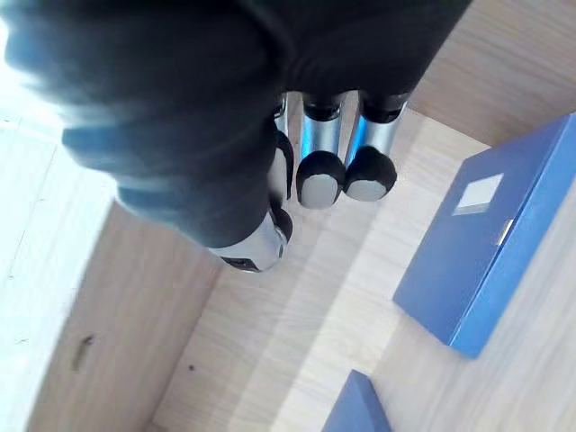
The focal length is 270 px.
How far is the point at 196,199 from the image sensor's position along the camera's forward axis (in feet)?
0.22

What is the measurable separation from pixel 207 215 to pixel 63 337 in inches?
9.01

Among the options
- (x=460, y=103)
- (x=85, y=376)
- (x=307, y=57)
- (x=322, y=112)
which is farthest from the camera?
(x=460, y=103)

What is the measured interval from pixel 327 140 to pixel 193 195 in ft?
0.24

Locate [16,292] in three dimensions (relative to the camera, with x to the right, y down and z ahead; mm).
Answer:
(-204, 50, 207)

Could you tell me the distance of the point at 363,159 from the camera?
0.11 meters

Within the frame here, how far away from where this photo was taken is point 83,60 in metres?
0.04

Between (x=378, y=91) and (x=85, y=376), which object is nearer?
(x=378, y=91)

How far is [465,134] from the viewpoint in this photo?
0.44 meters

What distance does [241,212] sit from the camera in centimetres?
7.4

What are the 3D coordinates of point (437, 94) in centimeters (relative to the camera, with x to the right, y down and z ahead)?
(22.8, -19.3, 38.7)

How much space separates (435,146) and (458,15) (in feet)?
1.61

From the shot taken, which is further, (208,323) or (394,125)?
(208,323)

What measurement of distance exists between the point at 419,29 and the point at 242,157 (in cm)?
4.9

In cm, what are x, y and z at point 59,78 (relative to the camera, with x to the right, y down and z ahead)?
(-3.5, -2.4, 4.3)

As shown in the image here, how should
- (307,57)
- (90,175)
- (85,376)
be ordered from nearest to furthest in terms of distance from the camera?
(307,57), (90,175), (85,376)

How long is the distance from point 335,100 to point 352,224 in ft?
1.41

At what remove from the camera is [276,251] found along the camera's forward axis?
114mm

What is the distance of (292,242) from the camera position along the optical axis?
51.7cm

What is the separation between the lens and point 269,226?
94 millimetres

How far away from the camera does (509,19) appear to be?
250mm

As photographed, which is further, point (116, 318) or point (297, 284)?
point (297, 284)

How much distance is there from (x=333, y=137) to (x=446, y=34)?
58 millimetres
